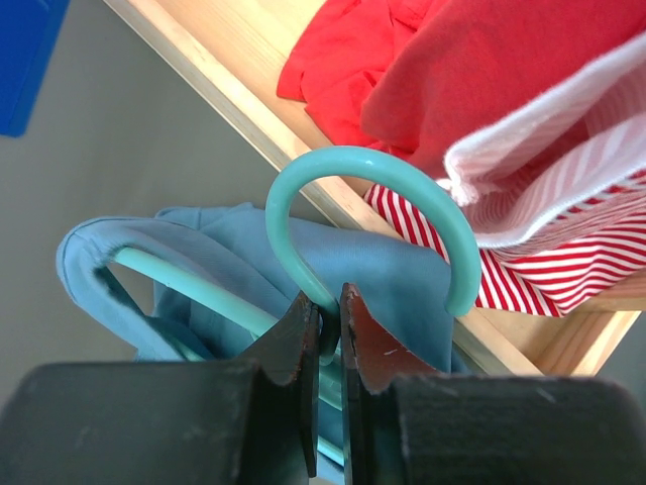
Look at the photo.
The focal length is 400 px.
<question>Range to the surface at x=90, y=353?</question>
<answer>30.3 cm.</answer>
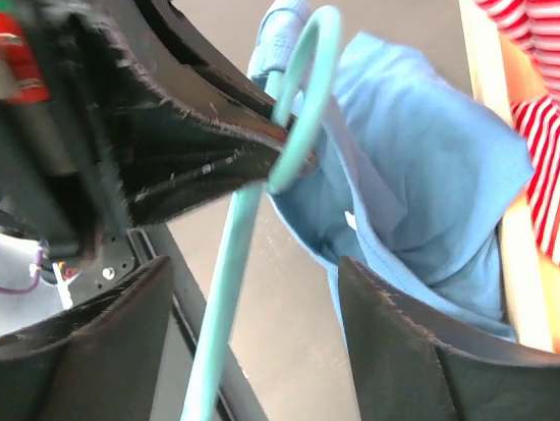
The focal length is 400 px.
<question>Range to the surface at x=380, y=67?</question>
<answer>35.3 cm.</answer>
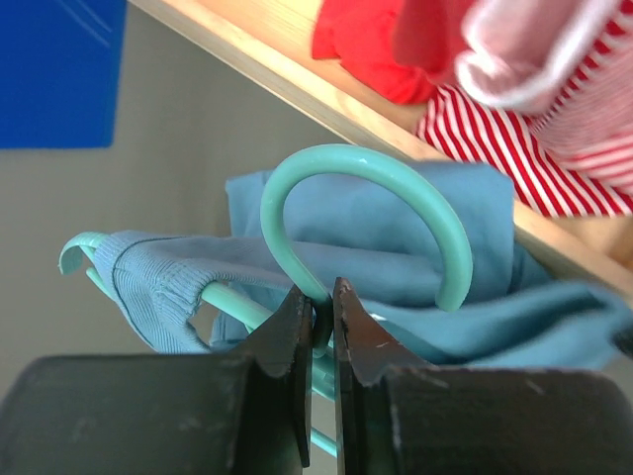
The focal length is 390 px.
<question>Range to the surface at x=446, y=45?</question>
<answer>20.9 cm.</answer>
